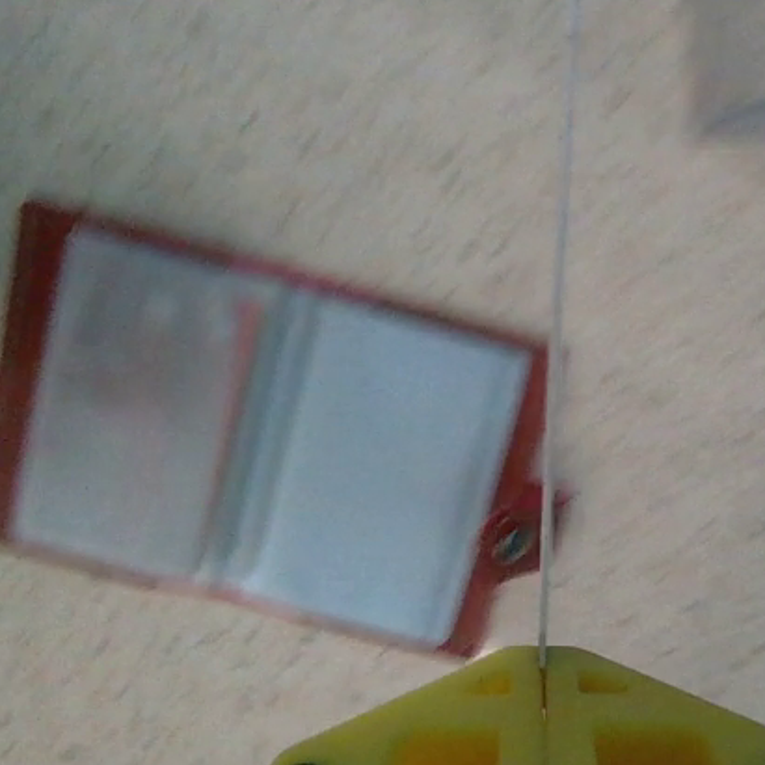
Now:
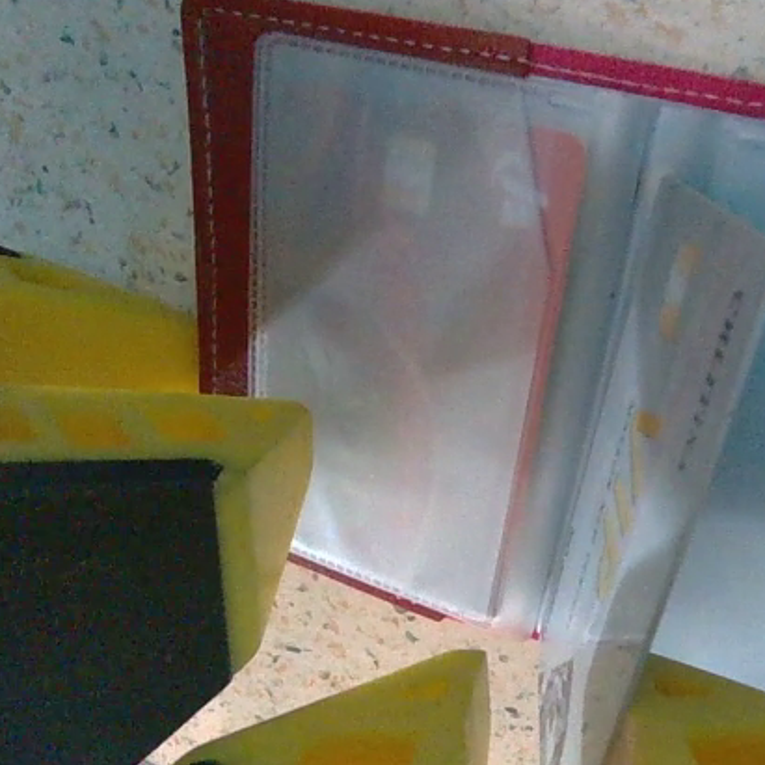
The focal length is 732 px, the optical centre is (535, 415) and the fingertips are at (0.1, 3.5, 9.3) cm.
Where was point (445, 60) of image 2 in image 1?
[182, 255]
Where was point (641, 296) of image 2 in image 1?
[288, 385]
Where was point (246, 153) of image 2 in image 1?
[48, 288]
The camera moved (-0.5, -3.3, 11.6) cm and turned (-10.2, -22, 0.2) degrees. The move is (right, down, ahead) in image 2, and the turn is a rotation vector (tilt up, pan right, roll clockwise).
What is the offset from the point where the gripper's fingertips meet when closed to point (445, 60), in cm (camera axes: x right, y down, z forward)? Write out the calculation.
In image 1: (182, 255)
Lens distortion: small
With the camera's turn undone = (182, 255) rotated by (10.2, 22, -0.2) degrees = (477, 135)
Shift in y = 135 - 60 = 75 px
Pixels from centre = 135 - 415 = -280 px
Depth = (focal length * move down - pixels from centre * move ahead) / shift = (732 * (-3.3) - (-280) * 11.6) / 75 = (-2415.6 - (-3248)) / 75 = 832.4 / 75 = 11.1 cm
Right of the camera = (x - centre x) * depth / focal length = (445 - 535) * 11.1 / 732 = -1.4 cm
Down from the camera = (y - centre y) * depth / focal length = (60 - 415) * 11.1 / 732 = -5.4 cm
Offset = (right, down, depth) - fingertips = (-1.4, -5.4, 11.1) - (0.1, 3.5, 9.3) = (-1.5, -8.9, 1.8) cm
Between the fingers? no
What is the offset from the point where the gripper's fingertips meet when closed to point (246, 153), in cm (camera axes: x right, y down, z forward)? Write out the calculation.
In image 1: (48, 288)
Lens distortion: small
With the camera's turn undone = (48, 288) rotated by (10.2, 22, -0.2) degrees = (372, 179)
Shift in x = 372 - 246 = 126 px
Pixels from centre = 372 - 535 = -163 px
Depth = (focal length * move right - pixels from centre * move ahead) / shift = (732 * (-0.5) - (-163) * 11.6) / 126 = (-366 - (-1890.8)) / 126 = 1524.8 / 126 = 12.1 cm
Right of the camera = (x - centre x) * depth / focal length = (246 - 535) * 12.1 / 732 = -4.8 cm
Down from the camera = (y - centre y) * depth / focal length = (153 - 415) * 12.1 / 732 = -4.3 cm
Offset = (right, down, depth) - fingertips = (-4.8, -4.3, 12.1) - (0.1, 3.5, 9.3) = (-4.9, -7.8, 2.8) cm
Between the fingers? no
